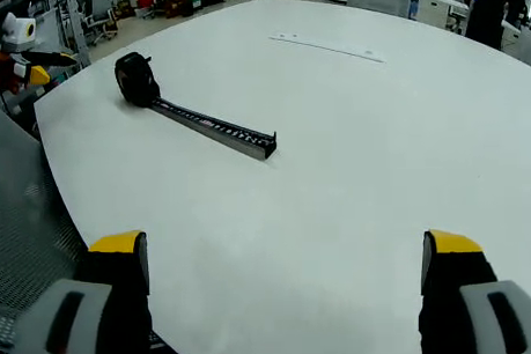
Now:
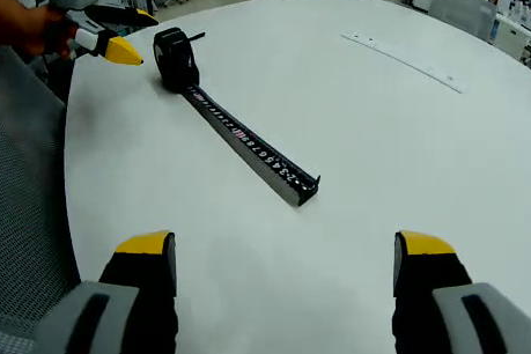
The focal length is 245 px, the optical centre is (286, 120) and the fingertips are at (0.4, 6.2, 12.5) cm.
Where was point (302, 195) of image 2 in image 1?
[266, 150]
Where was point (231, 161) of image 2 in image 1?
[205, 145]
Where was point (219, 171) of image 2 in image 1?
[198, 153]
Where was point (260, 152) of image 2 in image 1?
[226, 130]
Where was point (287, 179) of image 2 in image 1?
[252, 142]
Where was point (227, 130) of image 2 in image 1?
[196, 123]
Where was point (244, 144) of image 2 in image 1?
[213, 128]
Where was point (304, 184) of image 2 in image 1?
[265, 141]
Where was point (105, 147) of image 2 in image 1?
[92, 160]
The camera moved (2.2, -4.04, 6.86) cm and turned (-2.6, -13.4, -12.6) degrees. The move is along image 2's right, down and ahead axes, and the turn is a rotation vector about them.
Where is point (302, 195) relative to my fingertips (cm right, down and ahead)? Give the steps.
Match in image 1: (266, 150)
Lens distortion: small
With the camera's turn undone = (266, 150) rotated by (2.6, 13.4, 12.6) degrees = (318, 140)
Shift in y = 140 - 195 = -55 px
Pixels from centre = 140 - 120 = 20 px
Depth = (focal length * move down - pixels from centre * move ahead) / shift = (245 * (-4.04) - 20 * 6.86) / (-55) = (-989.8 - 137.2) / (-55) = -1127 / (-55) = 20.5 cm
Right of the camera = (x - centre x) * depth / focal length = (302 - 286) * 20.5 / 245 = 1.3 cm
Down from the camera = (y - centre y) * depth / focal length = (195 - 120) * 20.5 / 245 = 6.3 cm
From the fingertips = (right, down, depth) - fingertips = (1.3, 6.3, 20.5) - (0.4, 6.2, 12.5) = (0.9, 0.1, 8.0) cm
Is that point where the fingertips would close? no
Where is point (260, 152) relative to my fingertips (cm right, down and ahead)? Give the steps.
Match in image 1: (226, 130)
Lens distortion: small
With the camera's turn undone = (226, 130) rotated by (2.6, 13.4, 12.6) degrees = (285, 112)
Shift in y = 112 - 152 = -40 px
Pixels from centre = 112 - 120 = -8 px
Depth = (focal length * move down - pixels from centre * move ahead) / shift = (245 * (-4.04) - (-8) * 6.86) / (-40) = (-989.8 - (-54.88)) / (-40) = -934.92 / (-40) = 23.4 cm
Right of the camera = (x - centre x) * depth / focal length = (260 - 286) * 23.4 / 245 = -2.5 cm
Down from the camera = (y - centre y) * depth / focal length = (152 - 120) * 23.4 / 245 = 3.1 cm
From the fingertips = (right, down, depth) - fingertips = (-2.5, 3.1, 23.4) - (0.4, 6.2, 12.5) = (-2.9, -3.1, 10.9) cm
Is that point where the fingertips would close? no
